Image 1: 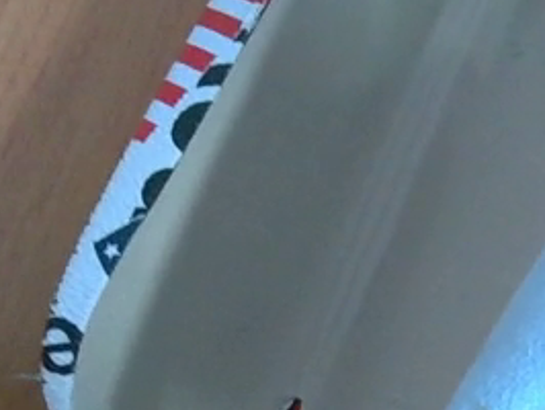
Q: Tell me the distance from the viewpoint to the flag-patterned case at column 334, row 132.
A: That's 17.5 centimeters.
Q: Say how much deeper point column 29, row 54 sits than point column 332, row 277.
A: That's about 2.7 centimeters.
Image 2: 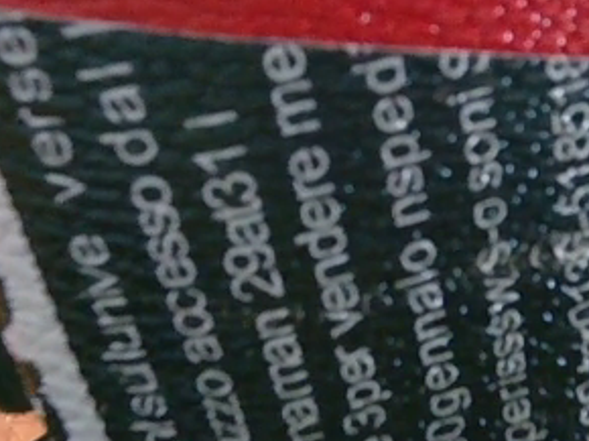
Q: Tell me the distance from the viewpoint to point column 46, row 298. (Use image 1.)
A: The depth is 17.7 centimeters.
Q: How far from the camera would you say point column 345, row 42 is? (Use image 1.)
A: Estimated at 17.5 centimeters.
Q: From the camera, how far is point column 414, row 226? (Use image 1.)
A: Around 17.9 centimeters.
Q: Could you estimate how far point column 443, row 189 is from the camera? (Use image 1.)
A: Roughly 18.1 centimeters.
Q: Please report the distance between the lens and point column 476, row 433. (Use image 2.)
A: 6.4 centimeters, roughly.
